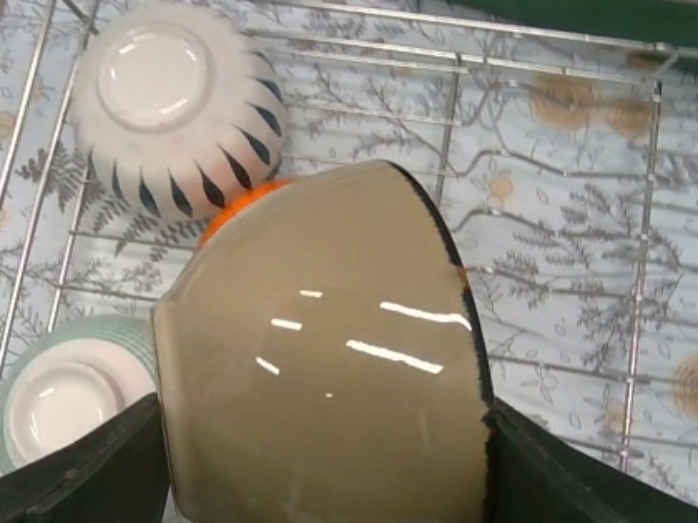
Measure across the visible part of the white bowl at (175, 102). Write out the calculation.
Physical size ~ 9.9 cm
Edges: (91, 165), (261, 52)
Size in pixels = sqrt((261 - 91)**2 + (165 - 52)**2) = 204 px
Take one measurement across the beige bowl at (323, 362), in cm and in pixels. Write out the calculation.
Physical size ~ 6.2 cm
Edges: (164, 413), (487, 367)
Size in pixels = sqrt((487 - 164)**2 + (413 - 367)**2) = 326 px
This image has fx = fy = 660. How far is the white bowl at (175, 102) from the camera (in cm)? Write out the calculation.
Depth = focal length * physical size / size in pixels = 660 * 9.9 / 204 = 32.0 cm
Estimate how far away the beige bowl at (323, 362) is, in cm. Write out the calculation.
Depth = focal length * physical size / size in pixels = 660 * 6.2 / 326 = 12.6 cm
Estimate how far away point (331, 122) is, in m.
0.38
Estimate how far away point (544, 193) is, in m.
0.37
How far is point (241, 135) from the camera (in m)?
0.31
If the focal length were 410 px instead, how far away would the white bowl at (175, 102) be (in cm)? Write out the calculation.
Depth = focal length * physical size / size in pixels = 410 * 9.9 / 204 = 19.9 cm
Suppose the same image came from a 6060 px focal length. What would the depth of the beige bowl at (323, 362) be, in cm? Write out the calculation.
Depth = focal length * physical size / size in pixels = 6060 * 6.2 / 326 = 115.3 cm
